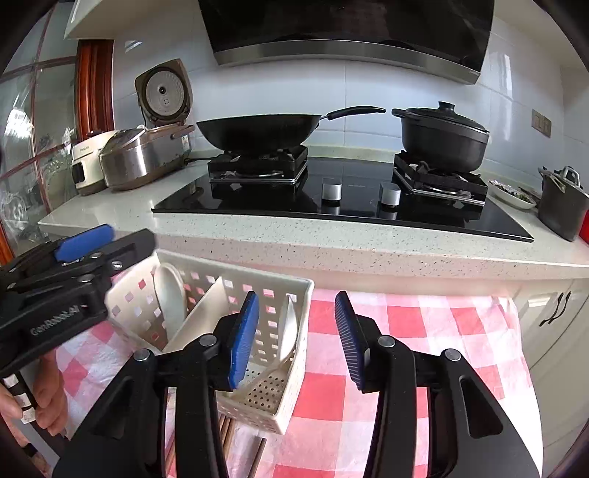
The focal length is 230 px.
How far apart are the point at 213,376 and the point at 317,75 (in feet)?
2.824

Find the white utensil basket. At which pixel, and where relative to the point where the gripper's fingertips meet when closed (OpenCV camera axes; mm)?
(295, 368), offset (-2, 51, 14)

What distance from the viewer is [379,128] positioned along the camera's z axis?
0.708 metres

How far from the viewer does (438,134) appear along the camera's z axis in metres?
0.367

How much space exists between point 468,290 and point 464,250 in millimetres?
87

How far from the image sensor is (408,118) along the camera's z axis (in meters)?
0.412

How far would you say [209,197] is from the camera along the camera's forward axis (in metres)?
0.430

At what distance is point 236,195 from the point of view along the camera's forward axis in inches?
16.91

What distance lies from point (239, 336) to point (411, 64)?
84.6 centimetres

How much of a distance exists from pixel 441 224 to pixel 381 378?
1.136 feet

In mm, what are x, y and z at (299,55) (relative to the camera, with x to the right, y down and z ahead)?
(11, -616, 559)

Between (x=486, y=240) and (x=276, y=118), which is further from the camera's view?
(x=276, y=118)

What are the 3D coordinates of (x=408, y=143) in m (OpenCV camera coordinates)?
(0.270, -0.241, 0.461)

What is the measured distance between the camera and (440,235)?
0.982ft

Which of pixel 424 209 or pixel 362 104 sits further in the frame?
pixel 362 104

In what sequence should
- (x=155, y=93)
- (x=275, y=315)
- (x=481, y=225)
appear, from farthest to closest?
1. (x=155, y=93)
2. (x=481, y=225)
3. (x=275, y=315)

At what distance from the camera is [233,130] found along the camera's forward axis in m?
0.421

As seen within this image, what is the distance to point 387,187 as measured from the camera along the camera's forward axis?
13.95 inches
